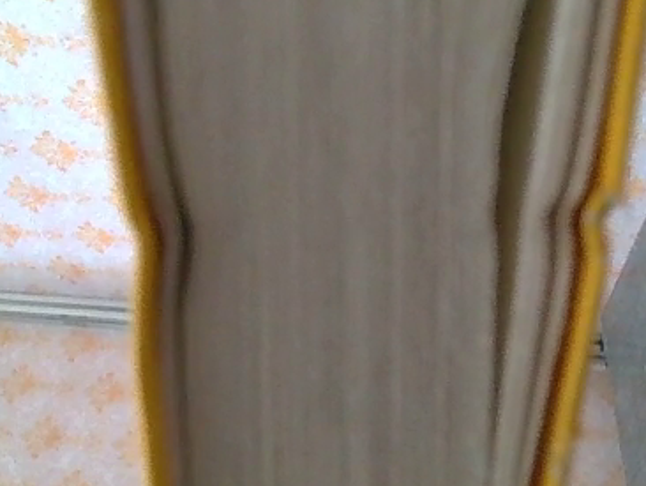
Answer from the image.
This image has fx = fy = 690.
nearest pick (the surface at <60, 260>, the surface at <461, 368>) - the surface at <461, 368>
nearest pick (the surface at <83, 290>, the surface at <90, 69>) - the surface at <90, 69>
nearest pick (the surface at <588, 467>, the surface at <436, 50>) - the surface at <436, 50>
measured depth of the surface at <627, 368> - 0.747m
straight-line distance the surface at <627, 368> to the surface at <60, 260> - 0.727m
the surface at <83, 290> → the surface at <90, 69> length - 0.390m
